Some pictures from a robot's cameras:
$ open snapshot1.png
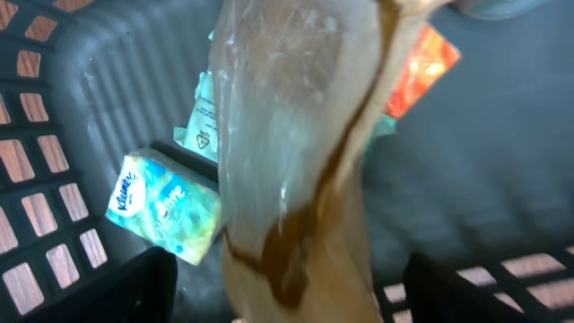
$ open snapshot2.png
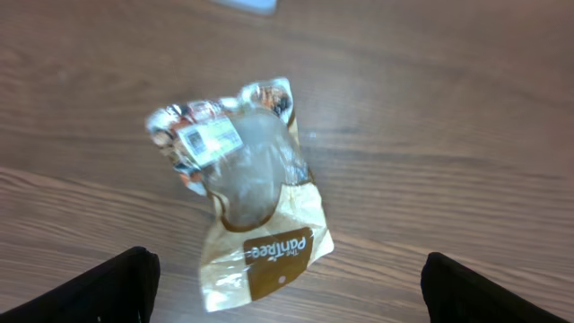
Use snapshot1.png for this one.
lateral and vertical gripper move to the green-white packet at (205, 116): 0.050 m left / 0.018 m up
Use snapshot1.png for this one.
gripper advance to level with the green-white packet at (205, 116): 0.103 m
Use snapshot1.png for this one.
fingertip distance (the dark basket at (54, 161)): 0.185 m
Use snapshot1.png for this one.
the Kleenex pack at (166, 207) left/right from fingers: 0.078 m left
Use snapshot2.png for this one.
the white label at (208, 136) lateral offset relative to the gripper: 0.074 m left
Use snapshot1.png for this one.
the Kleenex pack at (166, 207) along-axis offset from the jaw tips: 0.085 m
